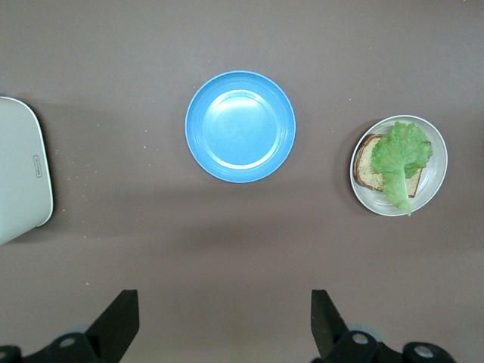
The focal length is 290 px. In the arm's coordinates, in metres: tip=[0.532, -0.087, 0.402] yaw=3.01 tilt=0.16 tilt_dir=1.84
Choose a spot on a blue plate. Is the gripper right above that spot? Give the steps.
Blue plate: pixel (240, 120)
Going straight down, the gripper lands at: (225, 168)
Error right in the image ≈ 0.031 m
Error up in the image ≈ 0.087 m
Image right, in the arm's axes = (cos(yaw), sin(yaw)) = (cos(3.01), sin(3.01)) = (-0.991, 0.131)
Image up, in the arm's axes = (-sin(yaw), cos(yaw)) = (-0.131, -0.991)
Move = error right * image right + error up * image up = 0.031 * (-0.991, 0.131) + 0.087 * (-0.131, -0.991) = (-0.042, -0.082) m
New position = tip + move = (0.532, -0.087) + (-0.042, -0.082) = (0.490, -0.169) m
Length of the move = sqrt((-0.042)^2 + (-0.082)^2) = 0.092 m
Lined up (within 0.02 m)? 0.092 >= 0.02, so no
